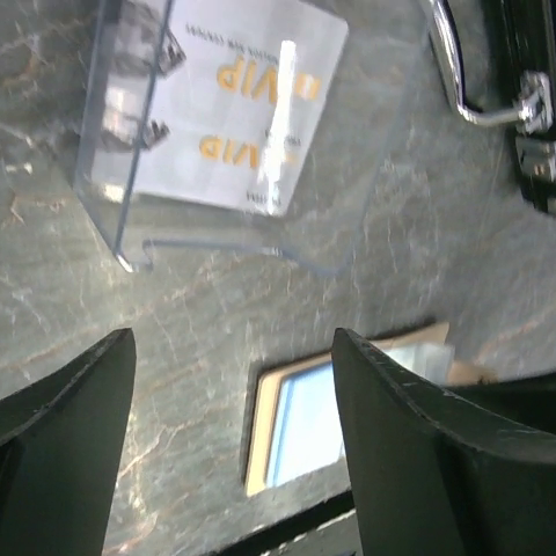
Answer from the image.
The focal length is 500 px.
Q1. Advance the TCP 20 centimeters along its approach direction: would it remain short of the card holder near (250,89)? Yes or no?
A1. no

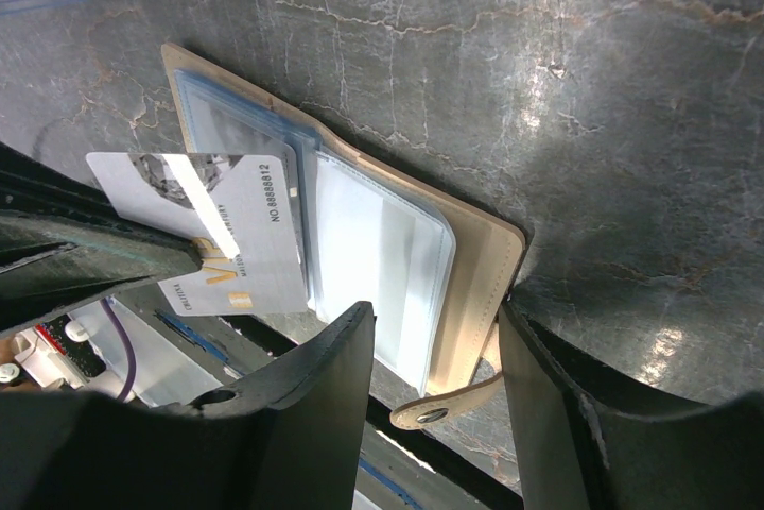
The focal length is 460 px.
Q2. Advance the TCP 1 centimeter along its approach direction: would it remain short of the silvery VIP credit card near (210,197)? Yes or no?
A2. yes

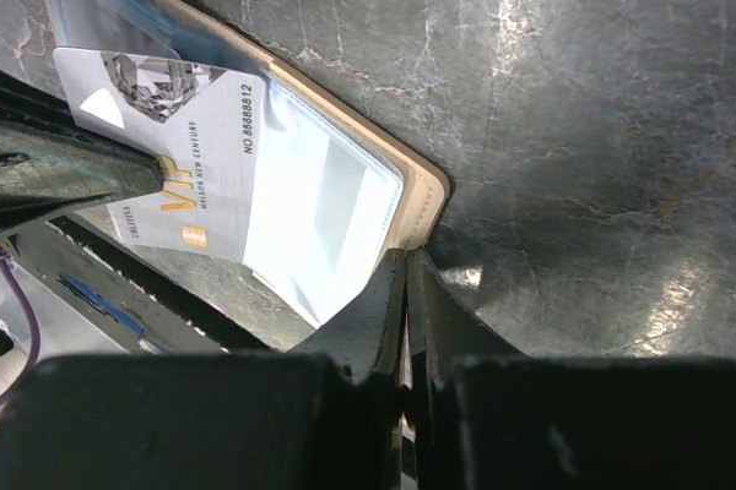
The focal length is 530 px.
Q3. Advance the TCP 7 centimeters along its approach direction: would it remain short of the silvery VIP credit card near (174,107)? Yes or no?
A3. no

